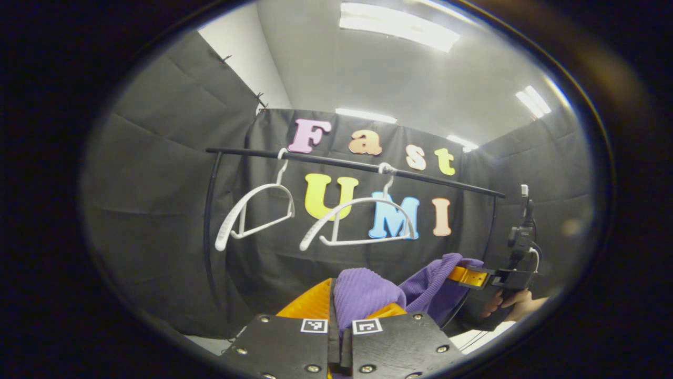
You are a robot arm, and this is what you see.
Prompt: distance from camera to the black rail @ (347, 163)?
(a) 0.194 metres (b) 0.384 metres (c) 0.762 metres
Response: b

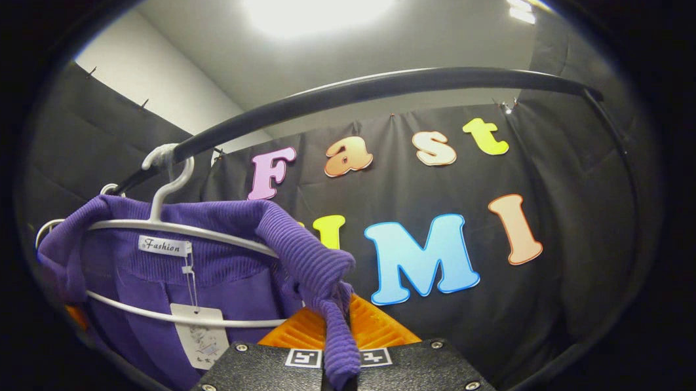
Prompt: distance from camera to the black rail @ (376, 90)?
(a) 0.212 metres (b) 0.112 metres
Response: b

